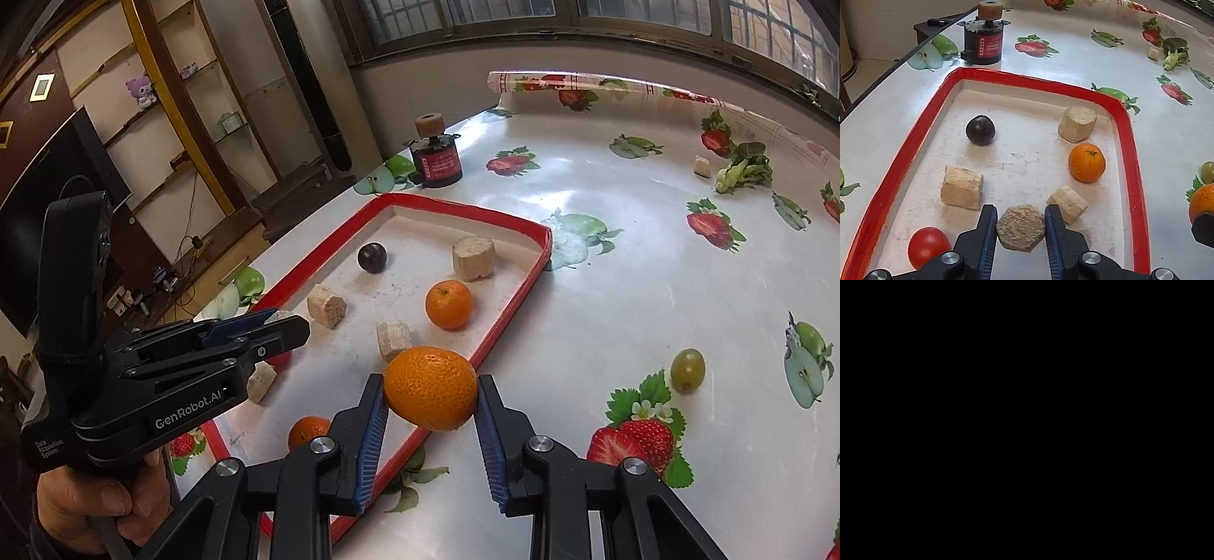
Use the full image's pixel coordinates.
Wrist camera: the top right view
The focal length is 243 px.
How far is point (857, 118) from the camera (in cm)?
21.9
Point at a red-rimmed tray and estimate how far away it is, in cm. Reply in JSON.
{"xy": [1128, 143], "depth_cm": 23.5}
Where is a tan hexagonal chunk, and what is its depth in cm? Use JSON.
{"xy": [1020, 228], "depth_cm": 11.1}
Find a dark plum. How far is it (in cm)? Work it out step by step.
Pixel: (980, 129)
Edges: (968, 139), (993, 123)
Size in pixels = √((993 - 968)² + (139 - 123)²) = 30 px
True size ≈ 2.7 cm
Distance from the camera = focal length · true size / size in pixels = 243 · 2.7 / 30 = 21.9 cm
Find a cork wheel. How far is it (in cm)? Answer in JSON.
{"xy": [990, 11], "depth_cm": 28.7}
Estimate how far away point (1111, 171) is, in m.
0.236
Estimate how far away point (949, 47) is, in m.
0.341
